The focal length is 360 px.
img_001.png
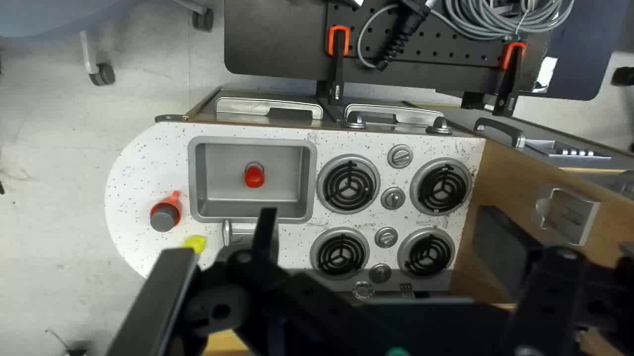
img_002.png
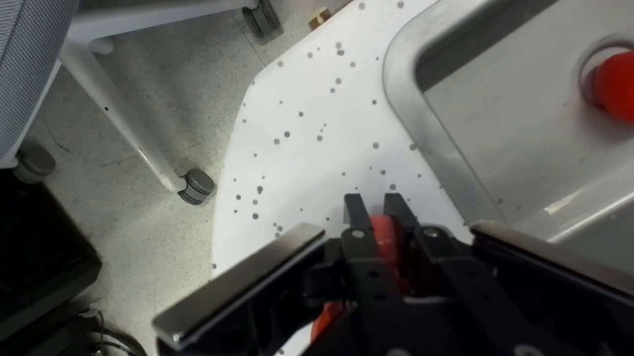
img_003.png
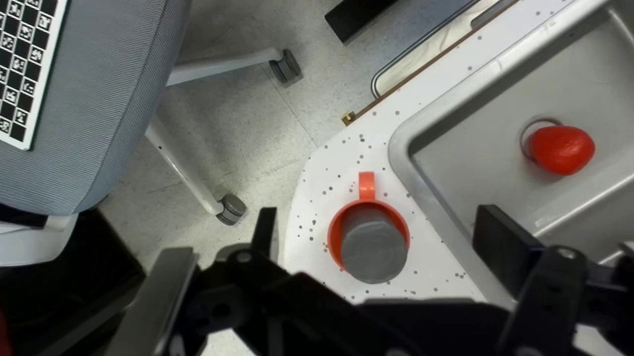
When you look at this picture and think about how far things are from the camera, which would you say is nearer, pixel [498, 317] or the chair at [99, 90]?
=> pixel [498, 317]
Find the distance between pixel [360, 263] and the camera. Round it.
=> 9 inches
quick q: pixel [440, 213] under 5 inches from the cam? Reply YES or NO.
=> NO
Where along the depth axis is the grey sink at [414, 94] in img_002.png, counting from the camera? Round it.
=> 7 inches
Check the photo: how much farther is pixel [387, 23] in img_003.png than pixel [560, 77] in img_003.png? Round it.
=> 18 inches
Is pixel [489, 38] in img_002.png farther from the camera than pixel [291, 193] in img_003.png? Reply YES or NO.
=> NO
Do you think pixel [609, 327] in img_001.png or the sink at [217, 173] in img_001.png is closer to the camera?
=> pixel [609, 327] in img_001.png
